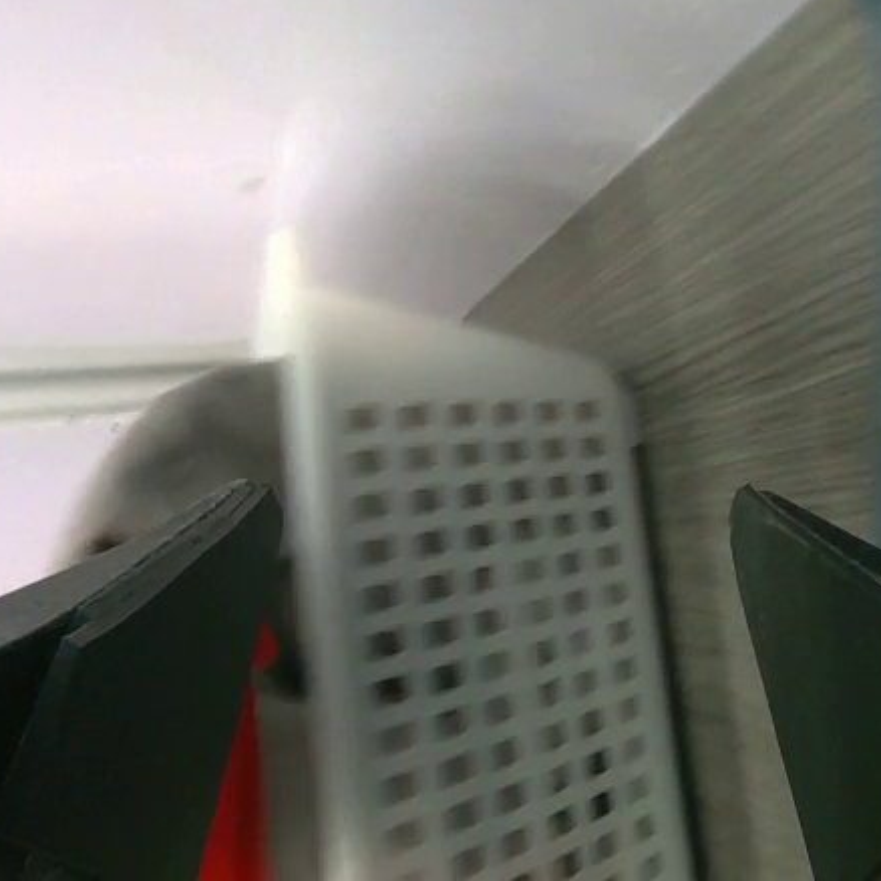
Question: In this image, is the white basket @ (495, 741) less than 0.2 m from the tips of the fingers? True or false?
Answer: true

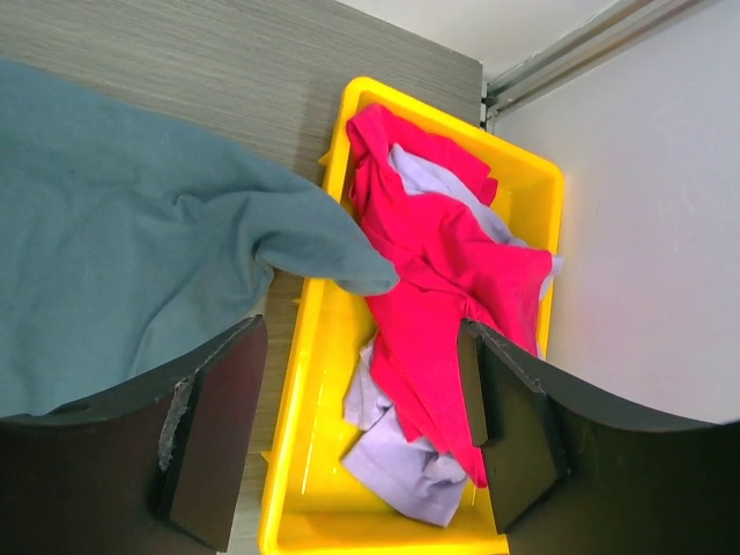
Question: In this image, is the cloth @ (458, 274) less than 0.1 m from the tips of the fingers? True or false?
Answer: false

